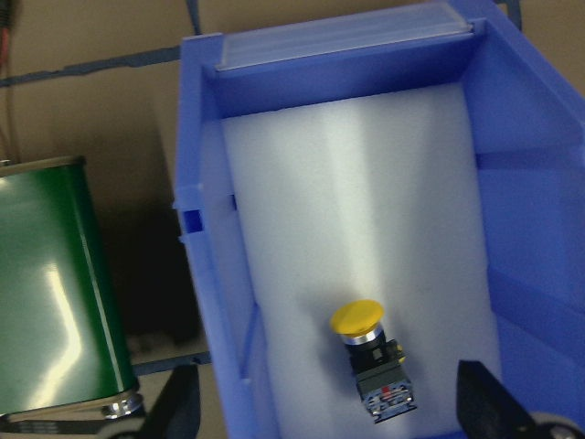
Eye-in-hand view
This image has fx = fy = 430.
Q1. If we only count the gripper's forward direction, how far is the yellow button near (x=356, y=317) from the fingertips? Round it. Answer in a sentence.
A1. The approach depth from the fingertips to the yellow button near (x=356, y=317) is about 5 in.

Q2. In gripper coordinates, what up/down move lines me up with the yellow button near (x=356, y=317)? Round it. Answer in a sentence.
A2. In gripper coordinates, the vertical correction needed to align with the yellow button near (x=356, y=317) is 1 in down.

